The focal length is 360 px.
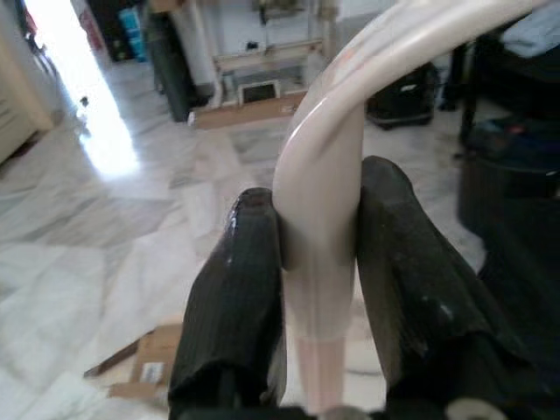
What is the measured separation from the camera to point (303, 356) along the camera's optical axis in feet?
0.390

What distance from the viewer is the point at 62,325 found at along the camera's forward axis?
1033mm

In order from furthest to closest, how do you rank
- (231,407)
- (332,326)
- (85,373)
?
(85,373) > (332,326) > (231,407)

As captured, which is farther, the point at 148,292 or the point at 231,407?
the point at 148,292

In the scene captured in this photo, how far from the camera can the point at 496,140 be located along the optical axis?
0.992 m

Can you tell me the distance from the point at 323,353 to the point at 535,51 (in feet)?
4.017

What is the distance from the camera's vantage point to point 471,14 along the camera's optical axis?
2.83 inches

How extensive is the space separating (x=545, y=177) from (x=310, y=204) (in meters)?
1.030

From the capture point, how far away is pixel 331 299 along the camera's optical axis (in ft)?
0.319

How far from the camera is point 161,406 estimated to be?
810 mm

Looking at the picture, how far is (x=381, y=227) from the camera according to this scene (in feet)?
0.225

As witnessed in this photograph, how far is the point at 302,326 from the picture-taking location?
107mm

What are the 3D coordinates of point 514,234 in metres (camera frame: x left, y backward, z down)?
(-0.532, -0.801, 0.069)

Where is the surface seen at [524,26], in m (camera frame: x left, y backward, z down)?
(-0.692, -1.006, -0.503)

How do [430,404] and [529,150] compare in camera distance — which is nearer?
[430,404]

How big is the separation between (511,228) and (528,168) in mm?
210

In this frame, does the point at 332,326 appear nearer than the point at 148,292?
Yes

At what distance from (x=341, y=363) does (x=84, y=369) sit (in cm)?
100.2

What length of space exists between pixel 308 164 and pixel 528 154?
3.555 ft

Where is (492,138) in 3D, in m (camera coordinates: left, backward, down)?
(-0.603, -1.005, -0.187)

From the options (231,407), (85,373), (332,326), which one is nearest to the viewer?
(231,407)

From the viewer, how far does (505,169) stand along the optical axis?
896 mm

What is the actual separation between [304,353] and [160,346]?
0.912 m
